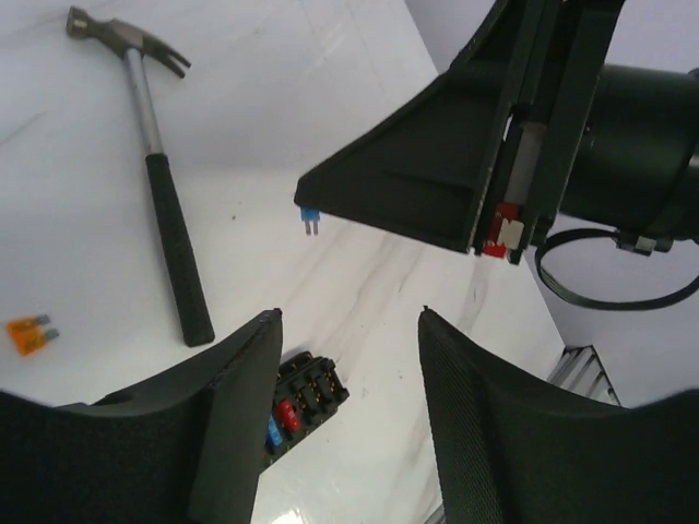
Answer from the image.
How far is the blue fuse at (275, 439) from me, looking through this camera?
0.257 m.
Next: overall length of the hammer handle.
0.134 m.
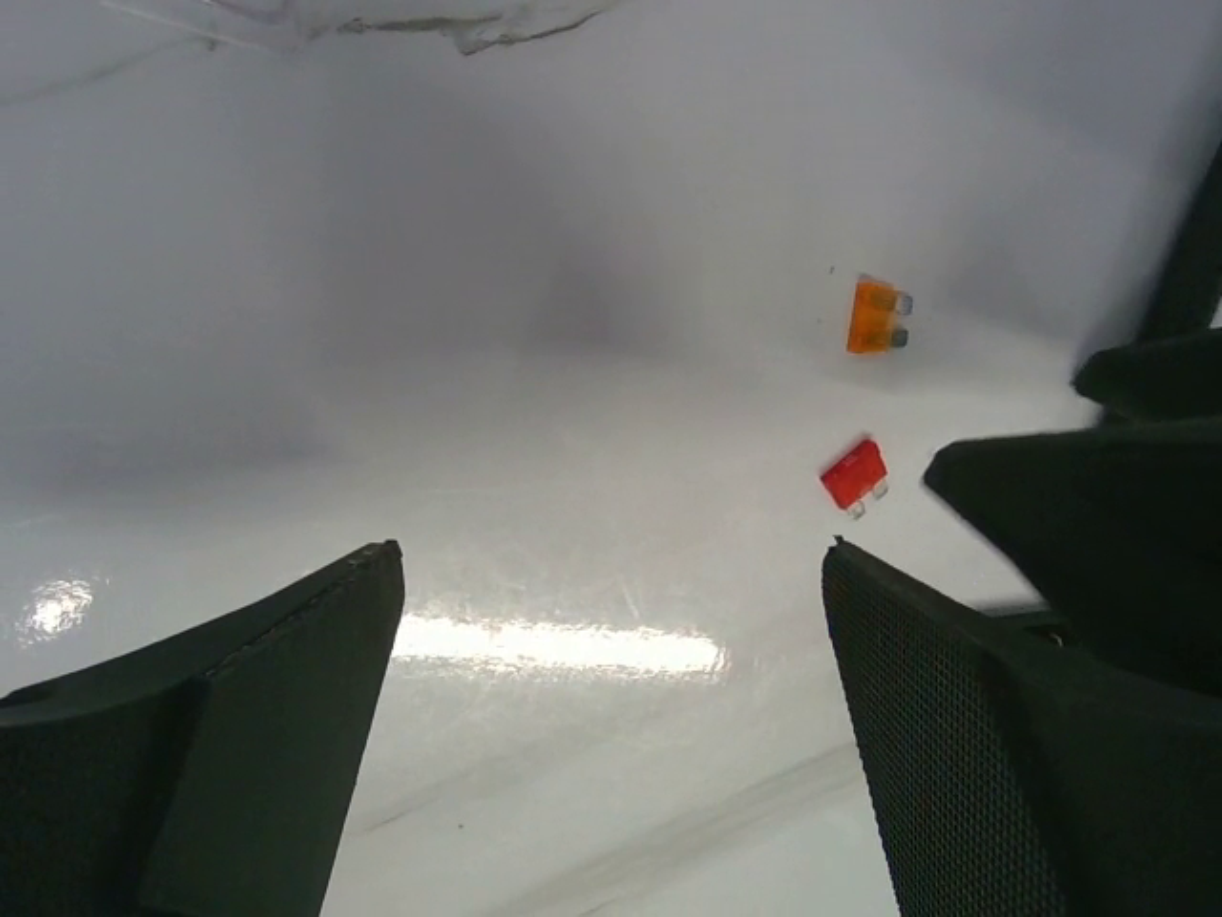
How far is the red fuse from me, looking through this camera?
0.218 m.
